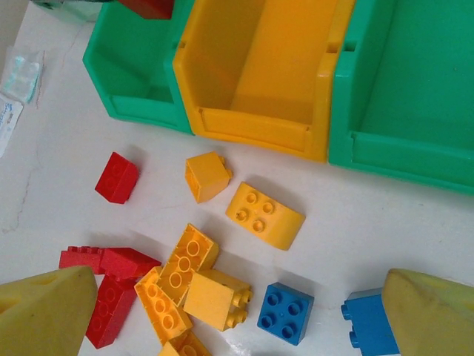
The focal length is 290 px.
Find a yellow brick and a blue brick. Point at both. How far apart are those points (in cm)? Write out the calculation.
Yellow brick: at (272, 222), depth: about 22.4 cm
Blue brick: at (285, 311), depth: about 20.6 cm
Gap across the image: about 6.2 cm
Depth gap = 22.4 - 20.6 = 1.8 cm
Total distance = sqrt(gap across the image^2 + depth gap^2) = sqrt(6.2^2 + 1.8^2) = 6.5 cm
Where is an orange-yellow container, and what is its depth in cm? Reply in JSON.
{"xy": [254, 64], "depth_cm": 27.8}
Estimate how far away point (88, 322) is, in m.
0.092
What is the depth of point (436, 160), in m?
0.163
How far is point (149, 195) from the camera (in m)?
0.311
